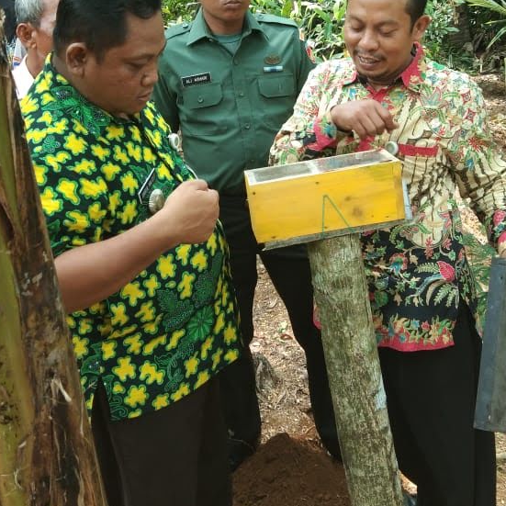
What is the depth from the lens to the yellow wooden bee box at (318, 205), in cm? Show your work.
Edges: (249, 211), (406, 185)
True span across the view: about 35.3 cm
Span in the image = sqrt((406 - 249)^2 + (211 - 185)^2) = 159 px
Focal length: about 740 px
Distance = focal length * true span / span in the image = 740 * 35.3 / 159 = 164.3 cm
